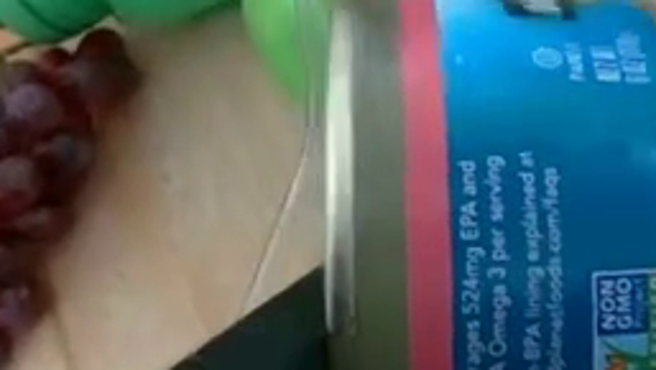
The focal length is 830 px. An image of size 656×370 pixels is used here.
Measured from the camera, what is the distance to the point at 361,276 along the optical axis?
0.281 ft

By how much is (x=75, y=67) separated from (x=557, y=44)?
0.795 feet

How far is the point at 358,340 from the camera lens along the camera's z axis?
85 mm

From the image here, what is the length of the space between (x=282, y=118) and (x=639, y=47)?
200 millimetres

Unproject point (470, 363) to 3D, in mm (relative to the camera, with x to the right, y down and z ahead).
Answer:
(15, 18, 85)

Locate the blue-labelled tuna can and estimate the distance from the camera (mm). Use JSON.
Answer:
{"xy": [519, 304], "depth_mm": 84}

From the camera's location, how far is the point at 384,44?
0.310 feet

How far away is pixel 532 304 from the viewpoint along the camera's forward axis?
85mm

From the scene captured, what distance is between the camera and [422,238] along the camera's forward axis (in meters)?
0.09

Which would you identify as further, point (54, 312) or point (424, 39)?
point (54, 312)

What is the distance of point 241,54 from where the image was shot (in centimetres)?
31.2

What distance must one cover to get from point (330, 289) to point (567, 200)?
27 millimetres

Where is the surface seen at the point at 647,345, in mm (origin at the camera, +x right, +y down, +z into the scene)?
(34, 17, 85)

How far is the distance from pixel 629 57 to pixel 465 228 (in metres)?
0.03

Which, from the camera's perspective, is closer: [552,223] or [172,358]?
[552,223]

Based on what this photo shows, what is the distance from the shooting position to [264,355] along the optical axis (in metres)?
0.08

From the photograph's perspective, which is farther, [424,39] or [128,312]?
[128,312]

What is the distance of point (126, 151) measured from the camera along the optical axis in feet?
1.06
